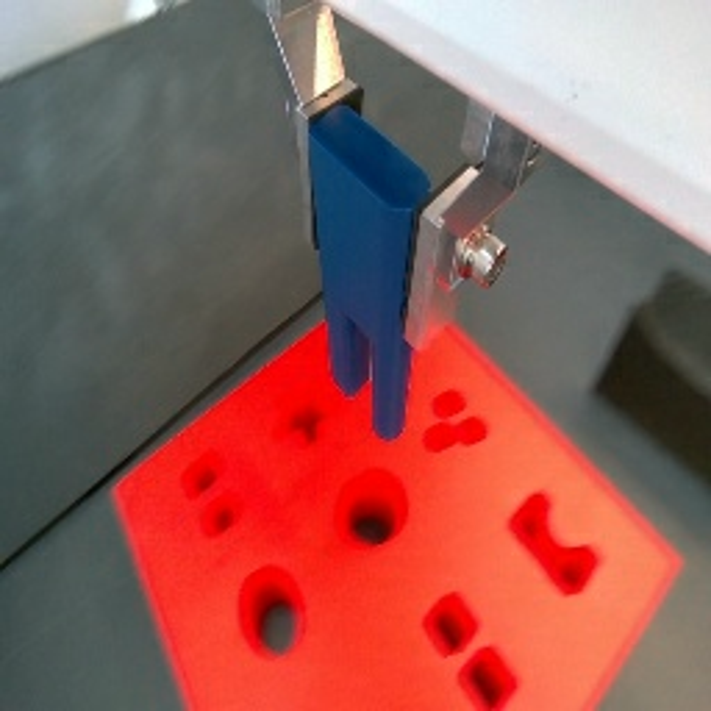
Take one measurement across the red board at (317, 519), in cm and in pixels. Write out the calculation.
Actual size ≈ 29.7 cm
Edge pixels: (123, 519), (640, 519)
Apparent size = 640 − 123 = 517 px
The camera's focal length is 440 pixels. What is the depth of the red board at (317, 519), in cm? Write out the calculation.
Depth = focal length × actual size ÷ apparent size = 440 × 29.7 ÷ 517 = 25.3 cm
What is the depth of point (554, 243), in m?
0.428
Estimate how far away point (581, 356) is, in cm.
35.9
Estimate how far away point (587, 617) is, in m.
0.218
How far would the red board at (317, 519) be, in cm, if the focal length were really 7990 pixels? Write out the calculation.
Depth = focal length × actual size ÷ apparent size = 7990 × 29.7 ÷ 517 = 459.0 cm
